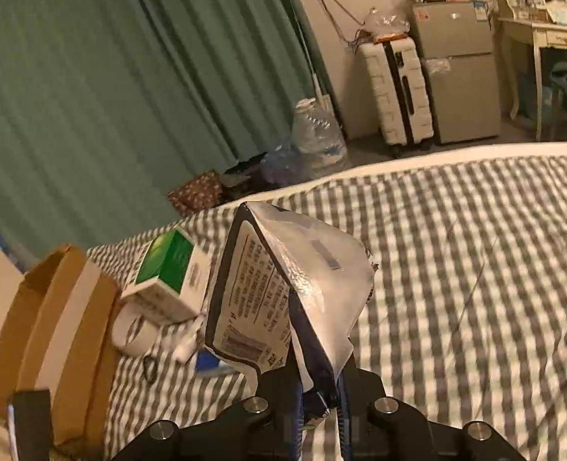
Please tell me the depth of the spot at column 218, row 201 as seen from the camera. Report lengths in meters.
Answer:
Its depth is about 1.74 meters.
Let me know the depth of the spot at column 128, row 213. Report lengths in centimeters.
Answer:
Somewhere near 125 centimeters.
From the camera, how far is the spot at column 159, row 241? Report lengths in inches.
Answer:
About 15 inches.
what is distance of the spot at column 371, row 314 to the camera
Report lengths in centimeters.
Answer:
The spot at column 371, row 314 sits about 27 centimeters away.
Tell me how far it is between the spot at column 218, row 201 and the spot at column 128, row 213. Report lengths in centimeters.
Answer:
Best guess: 59 centimeters.
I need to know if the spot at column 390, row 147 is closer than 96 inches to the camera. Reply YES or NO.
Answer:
YES.
